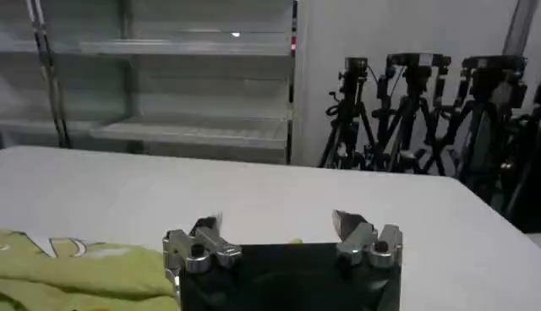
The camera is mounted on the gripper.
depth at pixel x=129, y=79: 1.520 meters
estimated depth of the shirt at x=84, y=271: 0.330 meters
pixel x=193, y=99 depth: 1.518 meters
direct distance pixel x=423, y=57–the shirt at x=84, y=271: 1.273 meters
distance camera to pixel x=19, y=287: 0.306 meters
